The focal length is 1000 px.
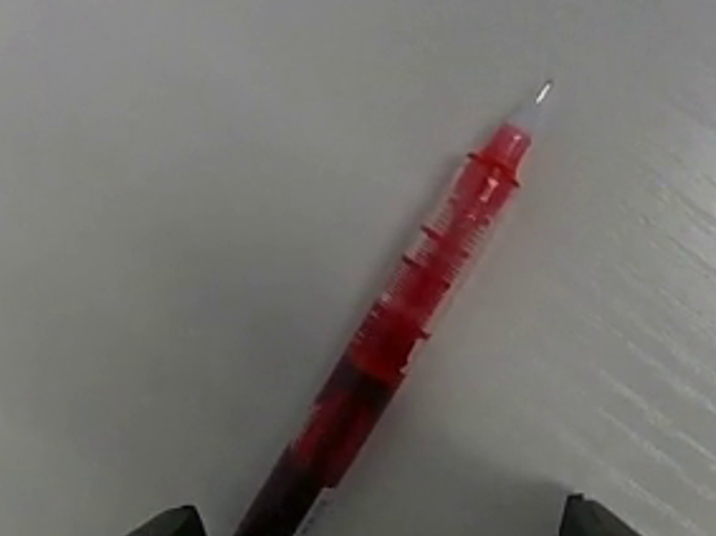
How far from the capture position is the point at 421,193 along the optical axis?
0.153m

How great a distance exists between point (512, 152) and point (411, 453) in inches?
1.87

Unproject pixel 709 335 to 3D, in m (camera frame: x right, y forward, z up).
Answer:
(0.053, 0.147, -0.010)

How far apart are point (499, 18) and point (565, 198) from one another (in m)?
0.028

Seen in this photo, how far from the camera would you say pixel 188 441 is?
156mm

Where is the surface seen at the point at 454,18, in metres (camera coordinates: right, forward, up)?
(0.014, 0.153, 0.036)

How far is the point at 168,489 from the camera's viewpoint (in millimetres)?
156

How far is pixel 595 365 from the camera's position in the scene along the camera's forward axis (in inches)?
5.85

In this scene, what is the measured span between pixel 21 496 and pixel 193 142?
62 millimetres

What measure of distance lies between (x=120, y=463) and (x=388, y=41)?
77mm

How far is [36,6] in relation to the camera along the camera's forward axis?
0.161 m

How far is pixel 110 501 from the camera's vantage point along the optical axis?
0.517 ft

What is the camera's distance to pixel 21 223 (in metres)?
0.160

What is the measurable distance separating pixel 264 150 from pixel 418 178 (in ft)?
0.078

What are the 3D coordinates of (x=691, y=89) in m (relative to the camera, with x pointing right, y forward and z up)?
(0.049, 0.148, 0.026)

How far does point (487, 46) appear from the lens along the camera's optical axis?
15.2 centimetres

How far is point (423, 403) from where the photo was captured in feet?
0.497

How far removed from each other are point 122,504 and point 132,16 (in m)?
0.075
